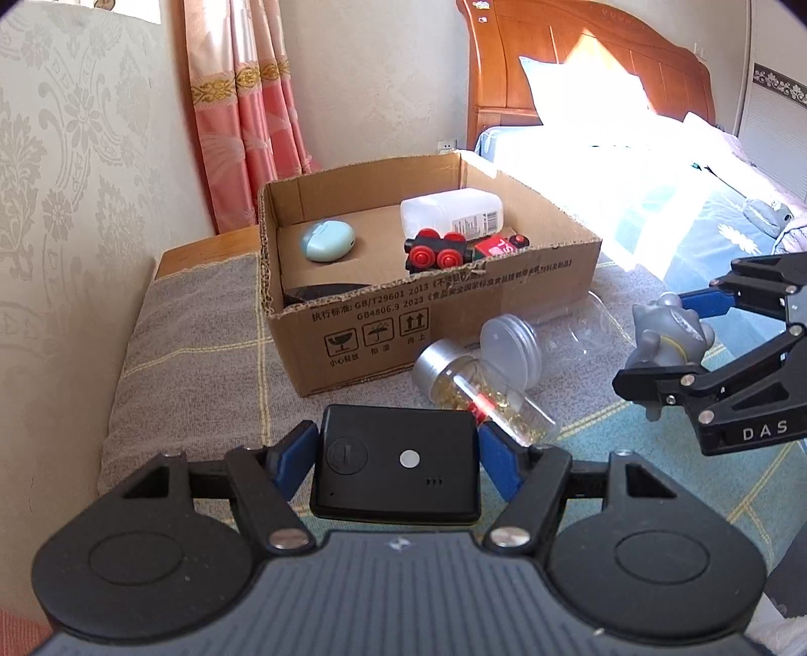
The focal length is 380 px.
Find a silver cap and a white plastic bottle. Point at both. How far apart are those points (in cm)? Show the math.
Silver cap: pixel (444, 351), depth ≈ 23.1 cm
White plastic bottle: pixel (472, 213), depth ≈ 33.2 cm
Gap in the image plane ≈ 13.2 cm
Depth gap = 33.2 - 23.1 = 10.1 cm
Distance = sqrt(gap in the image plane^2 + depth gap^2) = sqrt(13.2^2 + 10.1^2) = 16.6 cm
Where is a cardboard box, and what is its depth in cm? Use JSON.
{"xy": [373, 331], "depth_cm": 23.5}
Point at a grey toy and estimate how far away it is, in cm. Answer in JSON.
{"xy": [671, 333], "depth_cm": 16.2}
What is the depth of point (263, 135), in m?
0.72
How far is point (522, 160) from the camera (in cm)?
105.0
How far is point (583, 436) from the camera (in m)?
0.23
